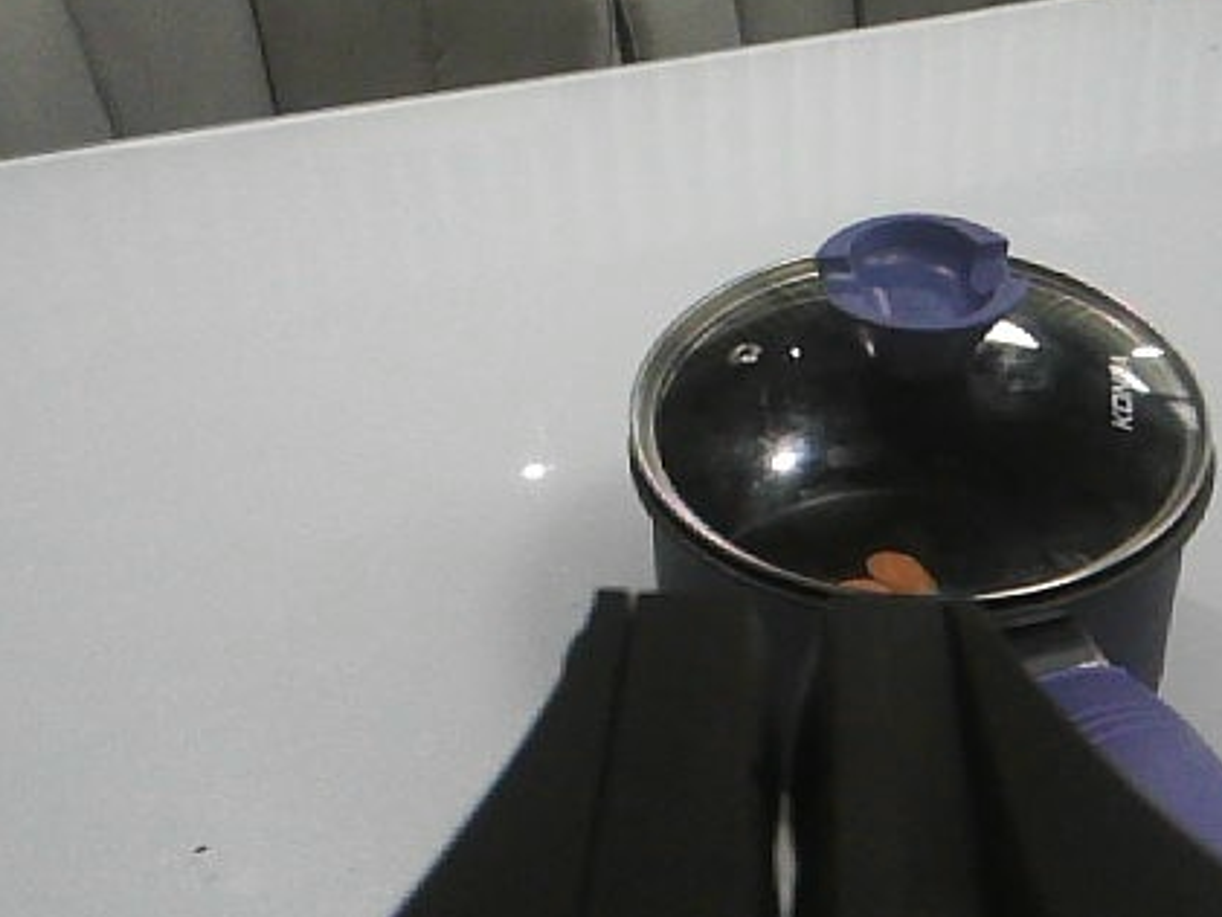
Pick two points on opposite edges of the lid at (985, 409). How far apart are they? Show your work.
Actual size ≈ 17.1 cm
Endpoints: (637, 386), (1205, 424)
Size in the image = √((1205 - 637)² + (424 - 386)²) = 569 px
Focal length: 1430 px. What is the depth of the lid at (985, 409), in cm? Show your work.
Depth = focal length × actual size / size in the image = 1430 × 17.1 / 569 = 43.0 cm
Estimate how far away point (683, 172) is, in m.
0.810
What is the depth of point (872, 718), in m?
0.100
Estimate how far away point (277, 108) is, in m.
1.095
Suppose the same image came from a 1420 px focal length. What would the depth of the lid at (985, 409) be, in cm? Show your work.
Depth = focal length × actual size / size in the image = 1420 × 17.1 / 569 = 42.7 cm
